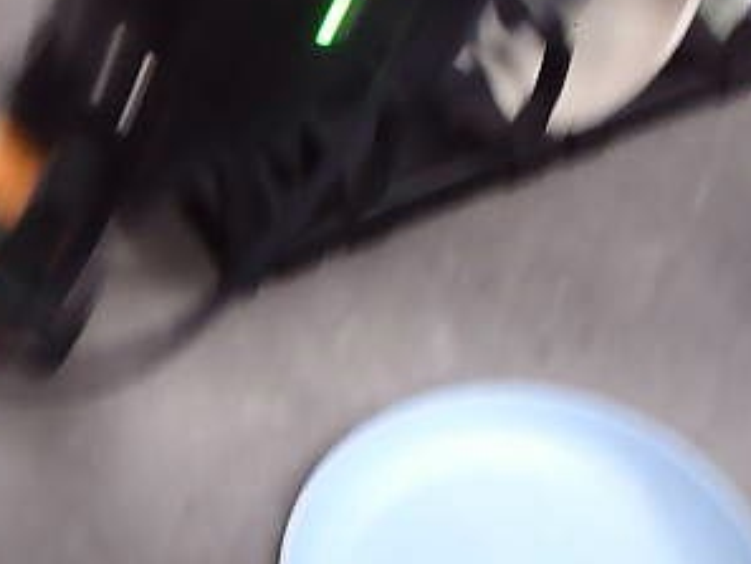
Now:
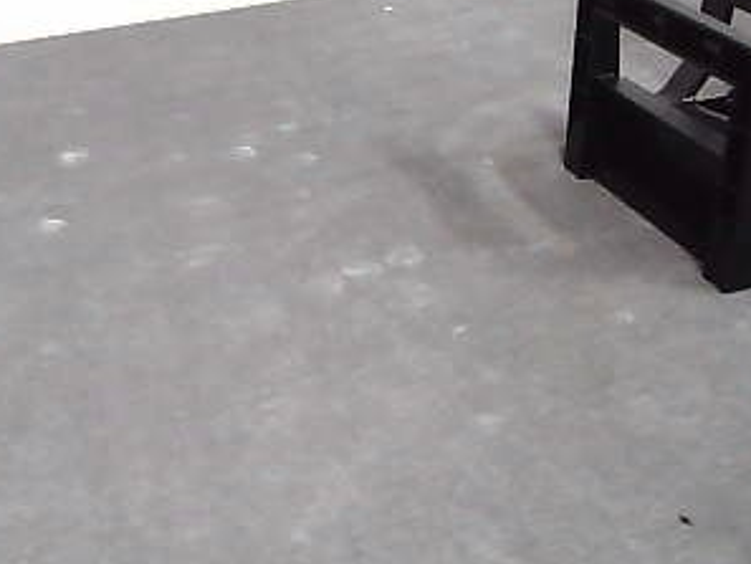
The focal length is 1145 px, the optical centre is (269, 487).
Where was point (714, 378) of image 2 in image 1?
[216, 384]
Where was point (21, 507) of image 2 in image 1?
out of view
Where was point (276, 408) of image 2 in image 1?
out of view
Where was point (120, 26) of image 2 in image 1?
out of view
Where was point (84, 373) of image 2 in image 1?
out of view
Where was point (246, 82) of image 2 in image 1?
out of view
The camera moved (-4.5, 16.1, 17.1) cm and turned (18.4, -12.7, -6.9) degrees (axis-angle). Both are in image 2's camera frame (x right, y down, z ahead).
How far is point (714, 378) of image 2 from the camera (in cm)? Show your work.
Match in image 1: (216, 384)
Lens distortion: small
With the camera's turn undone = (216, 384) rotated by (-18.4, 12.7, 6.9) degrees = (466, 769)
Shift in y = 769 - 378 = 391 px
Pixels from centre = 769 - 487 = 282 px
Depth = (focal length * move down - pixels from centre * move ahead) / shift = (1145 * 16.1 - 282 * 17.1) / 391 = (18434.5 - 4822.2) / 391 = 13612.3 / 391 = 34.8 cm
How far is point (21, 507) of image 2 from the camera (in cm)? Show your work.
Match in image 1: out of view, so can't triangulate
Depth ~ 32.4 cm
